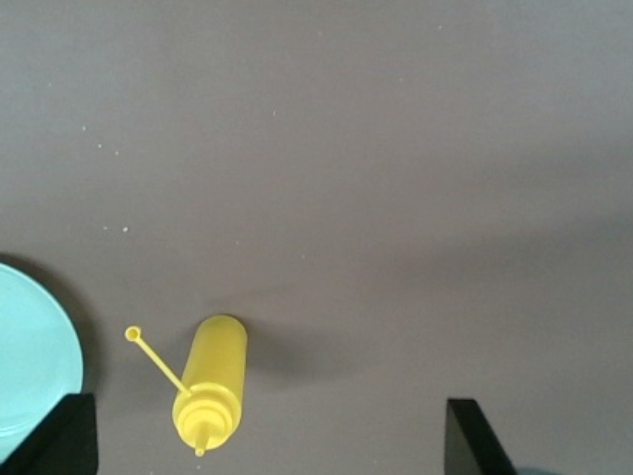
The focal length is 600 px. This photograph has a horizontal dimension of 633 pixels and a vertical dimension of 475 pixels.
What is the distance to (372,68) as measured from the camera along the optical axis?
504 mm

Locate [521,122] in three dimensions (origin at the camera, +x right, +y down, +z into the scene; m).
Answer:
(0.181, -0.102, 0.518)

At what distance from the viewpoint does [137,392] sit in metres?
0.572

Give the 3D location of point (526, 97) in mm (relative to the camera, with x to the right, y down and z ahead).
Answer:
(184, -123, 513)

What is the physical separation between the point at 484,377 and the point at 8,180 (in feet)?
1.549

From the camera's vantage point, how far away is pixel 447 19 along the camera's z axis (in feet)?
1.625

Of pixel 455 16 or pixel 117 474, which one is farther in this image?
pixel 117 474

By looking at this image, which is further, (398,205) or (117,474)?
(117,474)

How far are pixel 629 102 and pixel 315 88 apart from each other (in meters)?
0.278

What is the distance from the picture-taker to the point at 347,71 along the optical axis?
0.504m

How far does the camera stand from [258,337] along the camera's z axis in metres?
0.560

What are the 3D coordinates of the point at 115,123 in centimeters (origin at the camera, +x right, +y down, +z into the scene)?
(-17.4, -9.9, 51.0)

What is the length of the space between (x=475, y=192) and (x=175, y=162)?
0.877 feet

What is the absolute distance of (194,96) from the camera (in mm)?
506

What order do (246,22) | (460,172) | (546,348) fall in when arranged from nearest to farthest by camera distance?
1. (246,22)
2. (460,172)
3. (546,348)

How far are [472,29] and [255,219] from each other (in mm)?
250

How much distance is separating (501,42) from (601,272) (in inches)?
9.14

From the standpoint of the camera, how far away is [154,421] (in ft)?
1.901

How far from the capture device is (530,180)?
530mm

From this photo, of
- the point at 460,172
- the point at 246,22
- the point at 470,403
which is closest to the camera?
the point at 470,403

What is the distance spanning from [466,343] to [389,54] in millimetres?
275

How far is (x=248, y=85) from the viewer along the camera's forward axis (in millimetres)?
505
